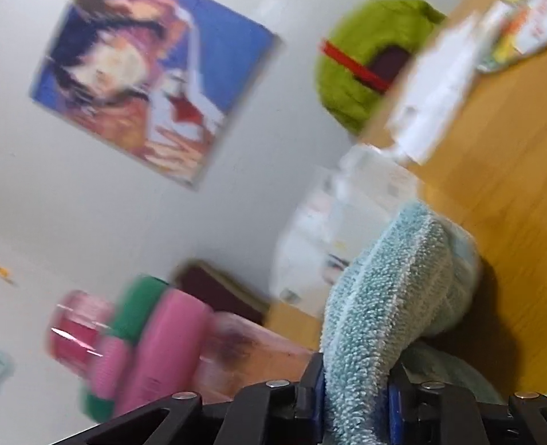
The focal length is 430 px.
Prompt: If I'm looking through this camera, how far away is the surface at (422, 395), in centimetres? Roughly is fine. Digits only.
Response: 9

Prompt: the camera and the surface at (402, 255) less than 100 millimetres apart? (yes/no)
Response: no

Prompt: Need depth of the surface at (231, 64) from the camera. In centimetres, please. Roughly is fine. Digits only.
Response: 156

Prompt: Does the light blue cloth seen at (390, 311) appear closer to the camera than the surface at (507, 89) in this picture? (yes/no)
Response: yes

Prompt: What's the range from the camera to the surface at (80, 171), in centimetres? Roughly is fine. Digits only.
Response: 176

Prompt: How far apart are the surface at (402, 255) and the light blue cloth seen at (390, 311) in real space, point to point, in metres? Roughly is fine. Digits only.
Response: 0.02

